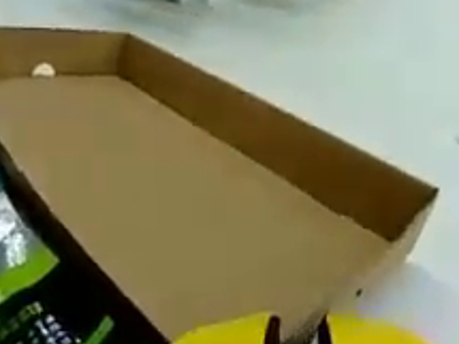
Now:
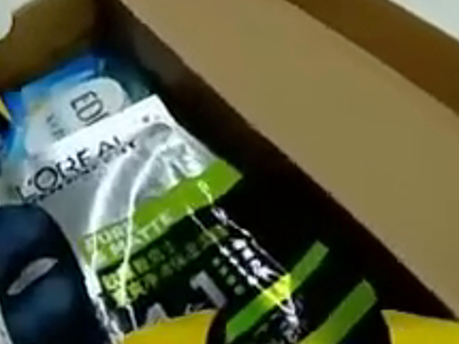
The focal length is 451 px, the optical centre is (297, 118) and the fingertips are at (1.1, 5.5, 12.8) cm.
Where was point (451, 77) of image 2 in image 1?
[289, 152]
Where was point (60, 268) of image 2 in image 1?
out of view
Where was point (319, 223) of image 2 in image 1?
[106, 302]
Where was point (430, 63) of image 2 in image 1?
[269, 140]
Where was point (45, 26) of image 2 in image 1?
out of view
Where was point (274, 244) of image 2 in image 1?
[73, 320]
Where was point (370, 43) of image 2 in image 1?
[214, 127]
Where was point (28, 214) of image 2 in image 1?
out of view
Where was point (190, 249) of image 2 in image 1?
[12, 322]
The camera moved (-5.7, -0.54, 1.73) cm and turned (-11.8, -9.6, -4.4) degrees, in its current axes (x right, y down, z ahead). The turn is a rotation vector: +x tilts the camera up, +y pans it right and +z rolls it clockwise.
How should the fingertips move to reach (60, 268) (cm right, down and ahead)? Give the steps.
Same point in image 1: out of view, so can't triangulate
Depth by eye: about 15.3 cm
Right of the camera: about -9.3 cm
Down from the camera: about 5.9 cm
From the fingertips = (right, down, depth) - fingertips = (-9.3, 5.9, 15.3) - (1.1, 5.5, 12.8) = (-10.4, 0.4, 2.5) cm
Is that point where the fingertips would close? no
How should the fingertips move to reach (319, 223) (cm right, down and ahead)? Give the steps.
Same point in image 1: (106, 302)
Lens distortion: too large to triangulate
Depth by eye: about 16.0 cm
Right of the camera = (x - centre x) * depth / focal length = (319 - 297) * 16.0 / 451 = 0.8 cm
Down from the camera = (y - centre y) * depth / focal length = (223 - 118) * 16.0 / 451 = 3.7 cm
From the fingertips = (right, down, depth) - fingertips = (0.8, 3.7, 16.0) - (1.1, 5.5, 12.8) = (-0.3, -1.8, 3.2) cm
Is that point where the fingertips would close? no
